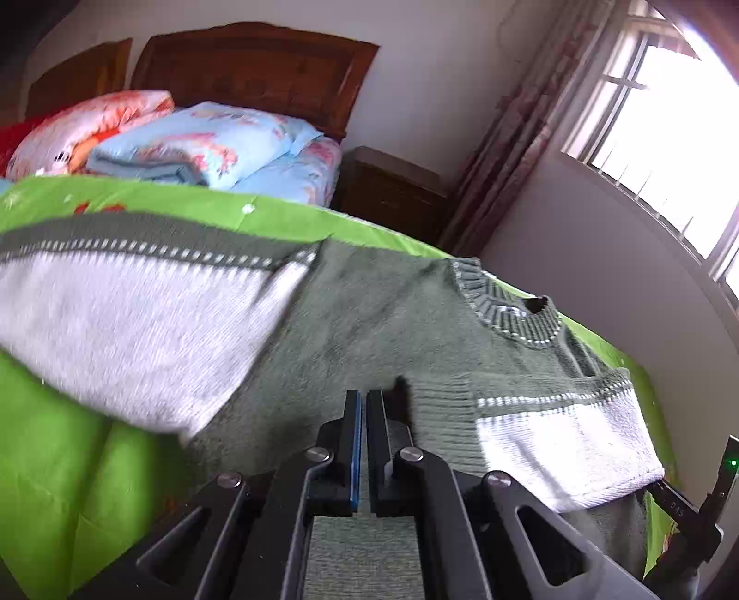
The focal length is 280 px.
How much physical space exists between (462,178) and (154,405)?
155.9 centimetres

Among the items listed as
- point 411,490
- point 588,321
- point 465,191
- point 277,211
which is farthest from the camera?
point 465,191

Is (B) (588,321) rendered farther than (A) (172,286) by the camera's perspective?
Yes

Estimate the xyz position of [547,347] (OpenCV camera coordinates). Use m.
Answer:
(0.188, 0.025, 0.246)

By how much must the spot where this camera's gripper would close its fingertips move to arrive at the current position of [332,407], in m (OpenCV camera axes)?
(-0.015, 0.007, 0.005)

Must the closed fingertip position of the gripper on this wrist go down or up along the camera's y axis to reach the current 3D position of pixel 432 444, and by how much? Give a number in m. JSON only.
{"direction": "down", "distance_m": 0.027}

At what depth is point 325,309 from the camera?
0.565 feet

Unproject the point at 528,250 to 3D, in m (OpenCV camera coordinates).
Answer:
(0.679, -0.296, 1.000)

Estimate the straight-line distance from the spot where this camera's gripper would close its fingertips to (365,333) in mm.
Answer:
54

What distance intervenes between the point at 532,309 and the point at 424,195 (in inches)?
45.69

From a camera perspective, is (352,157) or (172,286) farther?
(352,157)

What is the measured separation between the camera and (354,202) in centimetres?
130.7

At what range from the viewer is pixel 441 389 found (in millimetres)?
156

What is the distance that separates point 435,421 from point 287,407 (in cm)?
7.7

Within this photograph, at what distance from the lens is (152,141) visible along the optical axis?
46.0cm

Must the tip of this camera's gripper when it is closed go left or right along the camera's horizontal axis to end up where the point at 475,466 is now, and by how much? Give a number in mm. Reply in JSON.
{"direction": "right", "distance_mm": 61}

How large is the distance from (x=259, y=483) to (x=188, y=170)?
670 mm

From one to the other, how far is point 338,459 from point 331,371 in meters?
0.070

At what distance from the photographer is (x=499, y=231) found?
121.4 cm

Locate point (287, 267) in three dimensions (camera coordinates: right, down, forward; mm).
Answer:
(-49, -36, 178)

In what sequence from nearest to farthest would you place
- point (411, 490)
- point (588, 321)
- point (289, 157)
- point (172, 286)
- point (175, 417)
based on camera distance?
point (411, 490) < point (175, 417) < point (172, 286) < point (588, 321) < point (289, 157)

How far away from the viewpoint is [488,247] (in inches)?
50.49

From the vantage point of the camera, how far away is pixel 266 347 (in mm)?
141

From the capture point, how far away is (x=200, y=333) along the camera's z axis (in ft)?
0.431

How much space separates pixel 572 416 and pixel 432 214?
4.333ft

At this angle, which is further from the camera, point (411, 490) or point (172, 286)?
point (172, 286)

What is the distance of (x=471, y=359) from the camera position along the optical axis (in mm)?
199
